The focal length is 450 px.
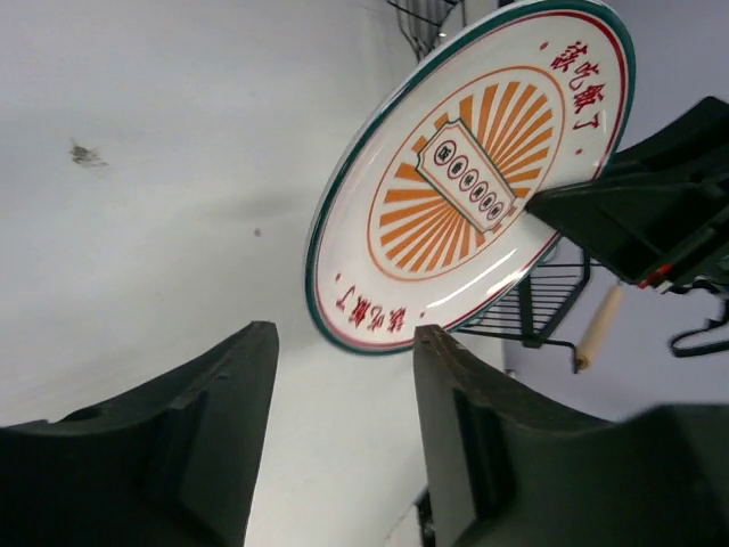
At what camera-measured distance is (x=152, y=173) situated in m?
0.279

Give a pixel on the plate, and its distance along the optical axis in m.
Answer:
(473, 171), 0.204 m

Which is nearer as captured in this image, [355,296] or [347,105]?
[355,296]

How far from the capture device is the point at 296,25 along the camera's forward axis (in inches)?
14.84

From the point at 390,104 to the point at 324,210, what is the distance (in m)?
0.041

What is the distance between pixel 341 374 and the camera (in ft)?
1.426

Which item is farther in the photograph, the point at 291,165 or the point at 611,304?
the point at 611,304

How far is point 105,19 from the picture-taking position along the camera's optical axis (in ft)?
0.836

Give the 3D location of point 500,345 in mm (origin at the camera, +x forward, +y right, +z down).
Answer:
(804, 254, 117)

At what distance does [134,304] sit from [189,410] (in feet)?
0.739

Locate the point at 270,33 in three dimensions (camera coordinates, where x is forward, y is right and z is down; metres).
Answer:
(0.353, -0.072, -0.198)

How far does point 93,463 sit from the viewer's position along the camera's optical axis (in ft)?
0.158

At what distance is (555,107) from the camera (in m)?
0.200

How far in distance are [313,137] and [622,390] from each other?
27.38 inches

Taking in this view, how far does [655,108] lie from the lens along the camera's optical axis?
0.631 metres

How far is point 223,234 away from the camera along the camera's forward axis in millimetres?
323

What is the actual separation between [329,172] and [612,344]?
2.002 ft
